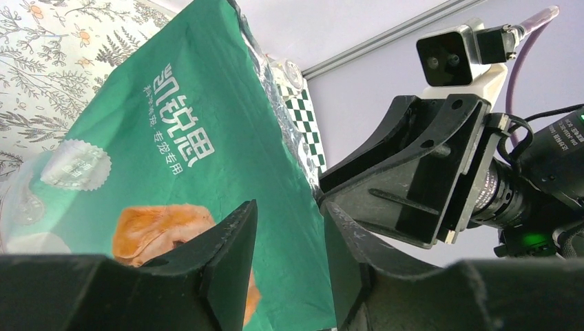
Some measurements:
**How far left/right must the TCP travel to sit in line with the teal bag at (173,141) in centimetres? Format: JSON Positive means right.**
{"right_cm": -7.4}

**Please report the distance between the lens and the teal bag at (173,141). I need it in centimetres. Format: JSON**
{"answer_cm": 18.7}

